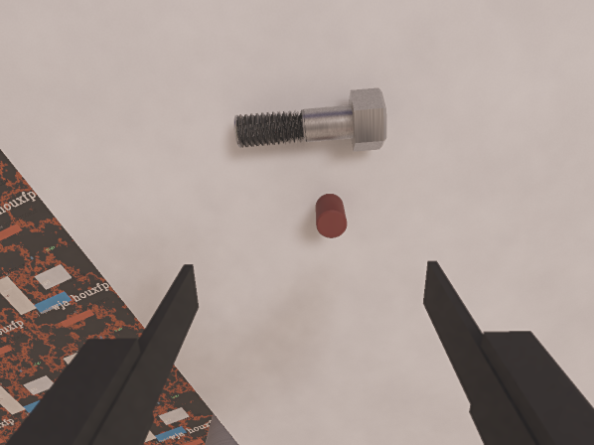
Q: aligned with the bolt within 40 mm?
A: No
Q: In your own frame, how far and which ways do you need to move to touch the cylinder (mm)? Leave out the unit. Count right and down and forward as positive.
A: 12, -1, 74
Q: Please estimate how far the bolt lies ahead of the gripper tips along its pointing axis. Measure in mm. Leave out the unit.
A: 77
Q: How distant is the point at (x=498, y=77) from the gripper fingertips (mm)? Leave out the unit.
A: 172
